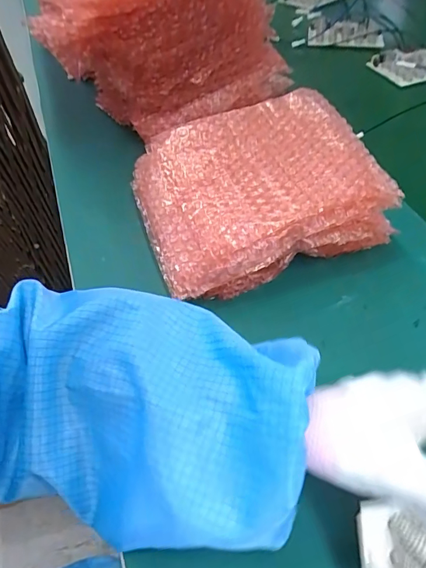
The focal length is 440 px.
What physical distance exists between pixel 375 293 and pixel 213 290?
144 millimetres

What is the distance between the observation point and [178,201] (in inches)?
15.80

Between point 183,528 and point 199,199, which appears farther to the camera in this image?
point 199,199

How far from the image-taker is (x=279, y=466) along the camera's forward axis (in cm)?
20.5

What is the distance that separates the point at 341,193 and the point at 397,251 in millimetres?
87

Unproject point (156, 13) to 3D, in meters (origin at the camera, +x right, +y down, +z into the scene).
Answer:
(-0.059, -0.282, 0.453)

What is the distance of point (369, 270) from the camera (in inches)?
15.77

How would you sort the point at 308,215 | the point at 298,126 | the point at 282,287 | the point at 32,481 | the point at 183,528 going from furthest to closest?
1. the point at 298,126
2. the point at 282,287
3. the point at 308,215
4. the point at 32,481
5. the point at 183,528

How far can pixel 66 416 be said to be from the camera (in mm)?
286

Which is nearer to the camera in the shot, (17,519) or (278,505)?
(278,505)

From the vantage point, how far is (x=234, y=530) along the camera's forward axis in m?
0.214

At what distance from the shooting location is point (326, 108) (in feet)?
1.437

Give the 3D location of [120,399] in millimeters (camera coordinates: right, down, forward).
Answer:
(-57, 71, 267)

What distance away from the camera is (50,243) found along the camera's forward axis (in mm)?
951

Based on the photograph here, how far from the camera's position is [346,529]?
0.825 feet

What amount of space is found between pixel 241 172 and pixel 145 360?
0.710 ft

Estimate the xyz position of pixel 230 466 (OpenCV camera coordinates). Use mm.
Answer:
(9, 97, 231)

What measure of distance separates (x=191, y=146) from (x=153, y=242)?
0.106m

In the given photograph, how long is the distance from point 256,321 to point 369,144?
33.4 cm

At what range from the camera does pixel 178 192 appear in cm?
40.8

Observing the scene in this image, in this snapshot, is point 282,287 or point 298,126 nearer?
point 282,287

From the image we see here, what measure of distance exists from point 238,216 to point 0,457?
0.247 metres

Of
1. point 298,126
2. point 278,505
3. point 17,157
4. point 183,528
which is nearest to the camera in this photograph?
point 278,505
